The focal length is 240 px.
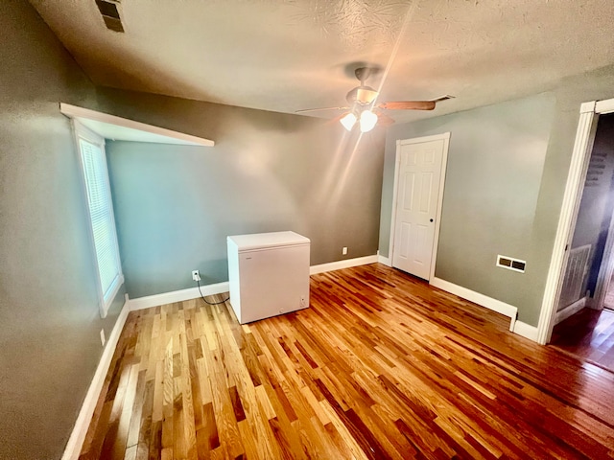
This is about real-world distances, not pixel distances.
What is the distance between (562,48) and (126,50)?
9.88 ft

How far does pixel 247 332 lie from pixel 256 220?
4.86ft

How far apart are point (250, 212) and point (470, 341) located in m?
2.87

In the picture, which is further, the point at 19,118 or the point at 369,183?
the point at 369,183

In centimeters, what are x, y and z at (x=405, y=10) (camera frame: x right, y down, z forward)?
(52, -117, 130)

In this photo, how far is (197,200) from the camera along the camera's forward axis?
9.80 feet

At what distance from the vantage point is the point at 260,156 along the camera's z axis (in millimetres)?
3289

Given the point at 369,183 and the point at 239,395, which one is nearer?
the point at 239,395

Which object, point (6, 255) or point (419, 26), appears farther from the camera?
point (419, 26)

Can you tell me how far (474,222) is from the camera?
309cm

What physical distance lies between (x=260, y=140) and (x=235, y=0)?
2.02 m

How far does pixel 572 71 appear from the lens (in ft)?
6.46

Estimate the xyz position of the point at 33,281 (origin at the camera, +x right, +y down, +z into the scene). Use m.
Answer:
(-1.27, 0.24, 1.14)

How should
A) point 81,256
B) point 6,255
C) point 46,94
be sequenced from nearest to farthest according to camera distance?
point 6,255 < point 46,94 < point 81,256

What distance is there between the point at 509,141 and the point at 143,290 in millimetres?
4498

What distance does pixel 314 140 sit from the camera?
3662 mm

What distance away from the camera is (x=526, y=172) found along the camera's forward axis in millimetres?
2598

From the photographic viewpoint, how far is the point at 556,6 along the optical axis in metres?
1.25

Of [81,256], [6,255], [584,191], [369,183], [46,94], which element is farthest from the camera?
[369,183]

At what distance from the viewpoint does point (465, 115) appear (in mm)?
3080

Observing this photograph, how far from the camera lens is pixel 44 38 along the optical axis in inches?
54.4

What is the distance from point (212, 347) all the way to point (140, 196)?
70.7 inches

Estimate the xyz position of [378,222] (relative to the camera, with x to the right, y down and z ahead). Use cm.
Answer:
(132, -13, 452)
